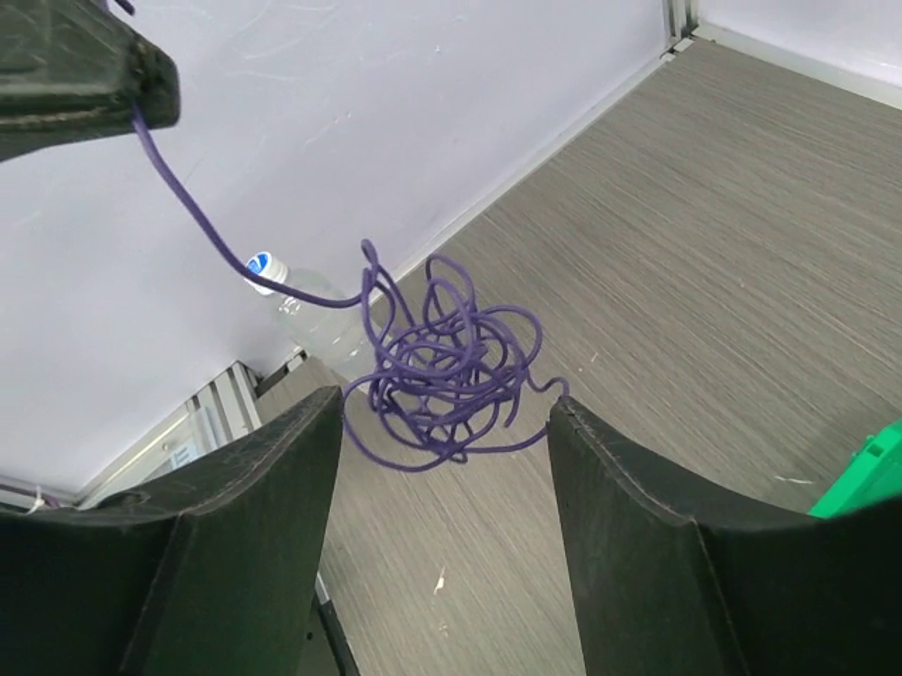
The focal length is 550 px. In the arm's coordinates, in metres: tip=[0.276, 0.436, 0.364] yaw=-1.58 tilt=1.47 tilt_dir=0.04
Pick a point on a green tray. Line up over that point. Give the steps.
Green tray: at (871, 478)
Where the gripper would land: (630, 594)
Gap right in the image: about 0.160 m
Gap up in the image: about 0.046 m
Image right, in the arm's axes = (cos(yaw), sin(yaw)) = (cos(-1.58), sin(-1.58)) = (-0.009, -1.000)
Image up, in the arm's axes = (-sin(yaw), cos(yaw)) = (1.000, -0.009)
Move = gap right * image right + gap up * image up = 0.160 * (-0.009, -1.000) + 0.046 * (1.000, -0.009) = (0.045, -0.160) m
New position = tip + move = (0.276, 0.436) + (0.045, -0.160) = (0.321, 0.276) m
Length of the move = sqrt(0.045^2 + (-0.160)^2) = 0.166 m
Lined up already (within 0.02 m)? 0.166 >= 0.02, so no
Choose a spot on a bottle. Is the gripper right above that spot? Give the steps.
Bottle: at (330, 334)
Where the gripper would land: (630, 594)
Gap right in the image: about -0.212 m
Gap up in the image: about 0.209 m
Image right, in the arm's axes = (cos(yaw), sin(yaw)) = (cos(-1.58), sin(-1.58)) = (-0.009, -1.000)
Image up, in the arm's axes = (-sin(yaw), cos(yaw)) = (1.000, -0.009)
Move = gap right * image right + gap up * image up = -0.212 * (-0.009, -1.000) + 0.209 * (1.000, -0.009) = (0.211, 0.210) m
New position = tip + move = (0.276, 0.436) + (0.211, 0.210) = (0.487, 0.646) m
Length of the move = sqrt(0.211^2 + 0.210^2) = 0.298 m
Lined up (within 0.02 m)? 0.298 >= 0.02, so no
